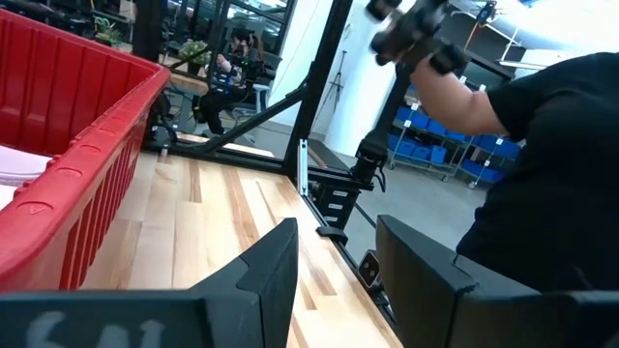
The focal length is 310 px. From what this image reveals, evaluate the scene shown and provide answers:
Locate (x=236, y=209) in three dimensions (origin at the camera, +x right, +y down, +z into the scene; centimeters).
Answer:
(-14.3, 6.1, 59.5)

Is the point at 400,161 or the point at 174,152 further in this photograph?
the point at 400,161

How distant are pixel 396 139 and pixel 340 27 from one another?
4.76 m

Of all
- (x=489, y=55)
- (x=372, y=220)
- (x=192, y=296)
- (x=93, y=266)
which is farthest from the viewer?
(x=489, y=55)

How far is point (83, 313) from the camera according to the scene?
3.4 cm

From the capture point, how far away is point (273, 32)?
463.0 centimetres

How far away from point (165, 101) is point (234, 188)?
0.25 metres

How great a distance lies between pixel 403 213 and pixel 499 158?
311.0 centimetres

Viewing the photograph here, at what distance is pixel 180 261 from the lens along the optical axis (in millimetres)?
413

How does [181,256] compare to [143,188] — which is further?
[143,188]

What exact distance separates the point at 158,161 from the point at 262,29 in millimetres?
4510

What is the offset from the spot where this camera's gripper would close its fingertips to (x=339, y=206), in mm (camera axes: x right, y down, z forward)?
(76, 71, 849)

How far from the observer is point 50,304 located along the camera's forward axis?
3.4 cm

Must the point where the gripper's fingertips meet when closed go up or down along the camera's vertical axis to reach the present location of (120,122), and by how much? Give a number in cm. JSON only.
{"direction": "up", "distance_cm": 5.7}

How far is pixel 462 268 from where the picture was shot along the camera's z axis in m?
0.07

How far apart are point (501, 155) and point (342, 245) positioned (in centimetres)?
593.8

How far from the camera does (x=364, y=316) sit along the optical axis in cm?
43.2

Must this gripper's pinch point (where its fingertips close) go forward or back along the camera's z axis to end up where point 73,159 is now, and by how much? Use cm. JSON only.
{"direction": "forward", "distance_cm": 4.0}

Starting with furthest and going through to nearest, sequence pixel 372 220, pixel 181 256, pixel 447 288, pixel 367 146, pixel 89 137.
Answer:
pixel 372 220
pixel 367 146
pixel 181 256
pixel 89 137
pixel 447 288

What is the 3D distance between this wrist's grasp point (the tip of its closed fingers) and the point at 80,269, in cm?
29.8

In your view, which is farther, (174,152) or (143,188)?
(174,152)

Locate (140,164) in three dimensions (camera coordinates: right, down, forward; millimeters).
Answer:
(-343, -25, 625)

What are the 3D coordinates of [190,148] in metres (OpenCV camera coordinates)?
(-0.291, -0.069, 0.747)

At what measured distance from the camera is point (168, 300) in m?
0.04

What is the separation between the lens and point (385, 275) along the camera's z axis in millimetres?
96

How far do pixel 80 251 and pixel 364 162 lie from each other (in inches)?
30.33

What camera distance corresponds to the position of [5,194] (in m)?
0.36
